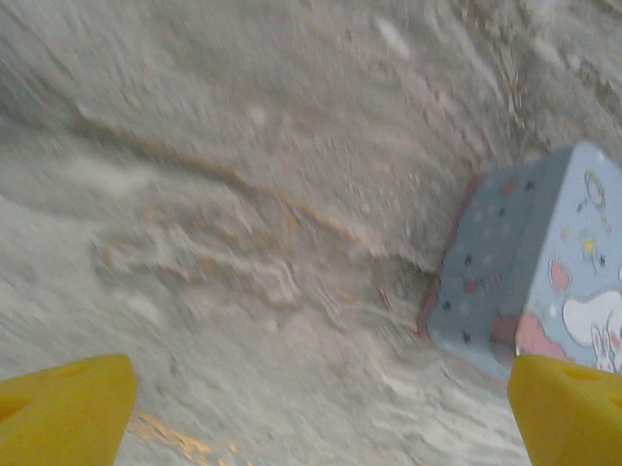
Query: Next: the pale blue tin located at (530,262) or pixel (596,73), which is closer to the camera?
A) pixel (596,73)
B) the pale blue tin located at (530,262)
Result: B)
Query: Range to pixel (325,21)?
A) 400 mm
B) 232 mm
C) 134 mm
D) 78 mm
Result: B)
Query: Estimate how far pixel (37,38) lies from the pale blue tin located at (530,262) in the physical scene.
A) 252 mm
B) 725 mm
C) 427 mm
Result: A)
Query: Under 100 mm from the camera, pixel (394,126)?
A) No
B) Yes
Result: A)
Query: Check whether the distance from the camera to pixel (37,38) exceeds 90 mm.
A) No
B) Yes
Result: B)
